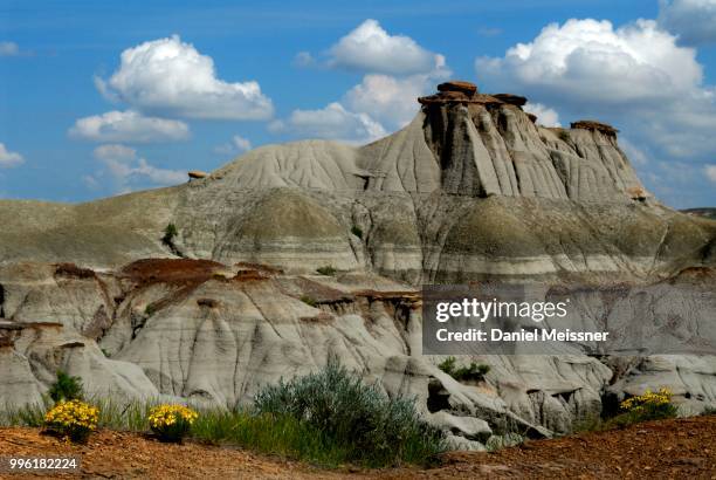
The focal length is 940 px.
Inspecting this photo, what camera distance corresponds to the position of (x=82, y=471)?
527 inches

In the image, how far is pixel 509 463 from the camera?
15.3m

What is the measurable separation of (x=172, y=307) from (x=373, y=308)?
20.3 meters

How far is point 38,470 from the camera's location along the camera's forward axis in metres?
13.2

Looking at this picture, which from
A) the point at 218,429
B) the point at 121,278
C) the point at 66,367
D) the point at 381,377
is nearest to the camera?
the point at 218,429

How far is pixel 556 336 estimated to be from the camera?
78562 millimetres

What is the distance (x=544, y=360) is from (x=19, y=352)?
41805 mm

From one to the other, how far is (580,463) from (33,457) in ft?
27.6

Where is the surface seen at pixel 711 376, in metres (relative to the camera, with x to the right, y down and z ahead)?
(24.30, 9.36, 64.81)

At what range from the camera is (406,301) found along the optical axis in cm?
6938

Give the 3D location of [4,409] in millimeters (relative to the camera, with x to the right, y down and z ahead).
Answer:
(-12397, 5922, 33062)

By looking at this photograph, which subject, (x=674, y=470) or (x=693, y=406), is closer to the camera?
(x=674, y=470)

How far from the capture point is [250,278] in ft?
178

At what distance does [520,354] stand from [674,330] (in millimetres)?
16613

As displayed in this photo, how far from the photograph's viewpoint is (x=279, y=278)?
71.2 metres

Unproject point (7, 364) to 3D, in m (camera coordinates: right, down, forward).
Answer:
(-13.06, 4.65, 35.19)

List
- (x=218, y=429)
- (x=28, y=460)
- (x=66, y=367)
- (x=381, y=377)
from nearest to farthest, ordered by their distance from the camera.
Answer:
(x=28, y=460) < (x=218, y=429) < (x=66, y=367) < (x=381, y=377)

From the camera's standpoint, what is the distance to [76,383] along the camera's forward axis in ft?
117

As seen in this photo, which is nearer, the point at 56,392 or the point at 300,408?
the point at 300,408

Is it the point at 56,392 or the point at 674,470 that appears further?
the point at 56,392

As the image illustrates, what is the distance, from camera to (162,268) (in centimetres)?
7038

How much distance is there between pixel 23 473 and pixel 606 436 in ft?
32.3

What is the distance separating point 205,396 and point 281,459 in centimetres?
3062
